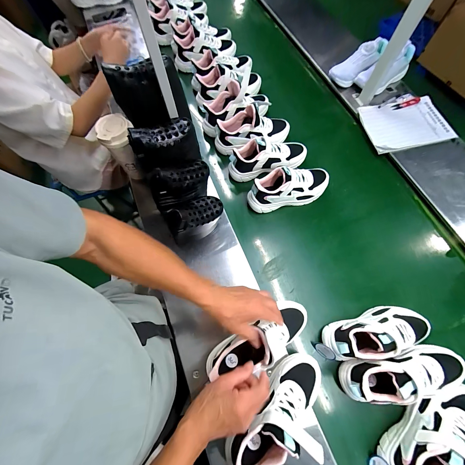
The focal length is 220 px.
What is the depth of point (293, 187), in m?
0.59
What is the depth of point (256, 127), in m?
0.66
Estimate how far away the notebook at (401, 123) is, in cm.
73.5
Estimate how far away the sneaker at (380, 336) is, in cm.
50.1
